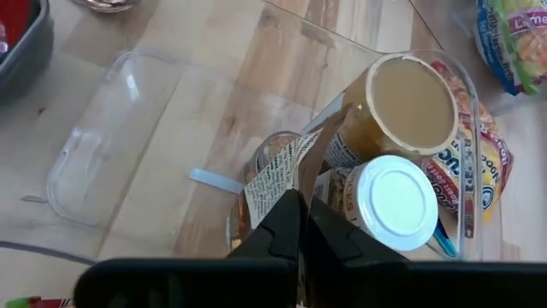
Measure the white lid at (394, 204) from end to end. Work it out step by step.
Physical size ~ 4.4 cm
Edge pixels: (374, 159), (415, 248)
Apparent size = sqrt((415 - 374)**2 + (248 - 159)**2) = 98 px
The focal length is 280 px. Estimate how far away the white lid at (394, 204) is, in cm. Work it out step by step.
Depth = focal length * physical size / apparent size = 280 * 4.4 / 98 = 12.6 cm
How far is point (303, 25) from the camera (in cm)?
29.2
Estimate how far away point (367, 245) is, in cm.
6.4
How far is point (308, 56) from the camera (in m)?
0.282
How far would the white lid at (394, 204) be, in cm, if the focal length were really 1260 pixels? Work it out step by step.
Depth = focal length * physical size / apparent size = 1260 * 4.4 / 98 = 56.6 cm
